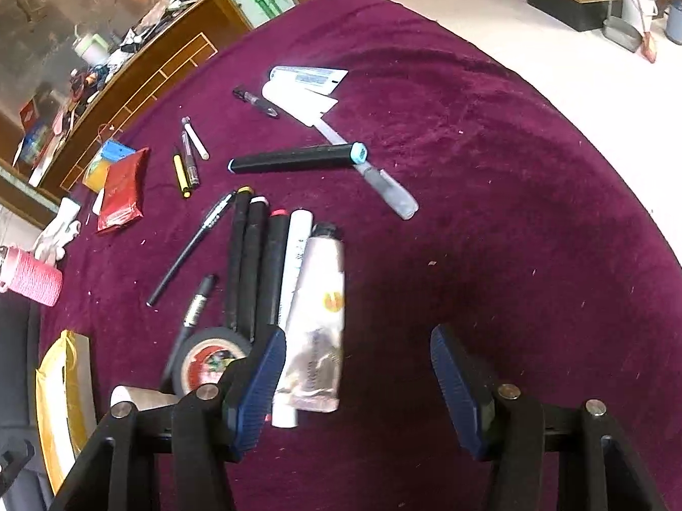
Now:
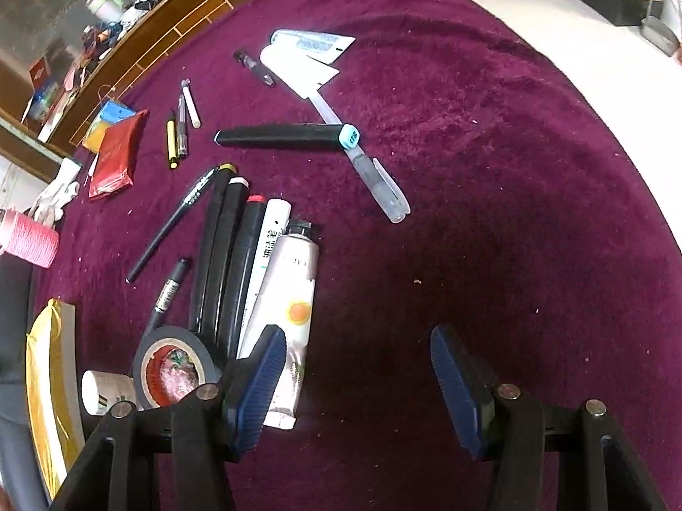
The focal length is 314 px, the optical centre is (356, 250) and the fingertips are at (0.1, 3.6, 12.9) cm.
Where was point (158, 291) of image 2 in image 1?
[184, 308]
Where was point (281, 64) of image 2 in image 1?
[282, 97]
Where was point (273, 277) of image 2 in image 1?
[307, 274]
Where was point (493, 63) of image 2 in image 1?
[470, 82]
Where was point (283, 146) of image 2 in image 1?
[296, 168]
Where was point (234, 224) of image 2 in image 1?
[260, 237]
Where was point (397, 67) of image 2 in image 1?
[389, 93]
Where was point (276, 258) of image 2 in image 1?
[308, 257]
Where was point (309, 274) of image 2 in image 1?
[340, 267]
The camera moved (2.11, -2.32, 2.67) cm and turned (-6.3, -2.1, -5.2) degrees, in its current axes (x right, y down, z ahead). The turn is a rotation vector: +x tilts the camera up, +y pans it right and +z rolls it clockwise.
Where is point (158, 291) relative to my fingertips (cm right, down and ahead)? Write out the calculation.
In image 1: (184, 308)
Lens distortion: too large to triangulate
Estimated depth ~ 22.6 cm
Right of the camera ~ -16.9 cm
Down from the camera ~ 3.4 cm
From the fingertips = (right, down, depth) - fingertips = (-16.9, 3.4, 22.6) - (0.1, 3.6, 12.9) = (-17.0, -0.2, 9.7) cm
Between the fingers? no
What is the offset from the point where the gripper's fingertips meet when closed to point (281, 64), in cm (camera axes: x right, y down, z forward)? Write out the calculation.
In image 1: (282, 97)
Lens distortion: too large to triangulate
Estimated depth ~ 25.5 cm
Right of the camera ~ -7.2 cm
Down from the camera ~ -17.8 cm
From the fingertips = (right, down, depth) - fingertips = (-7.2, -17.8, 25.5) - (0.1, 3.6, 12.9) = (-7.3, -21.4, 12.6) cm
Between the fingers? no
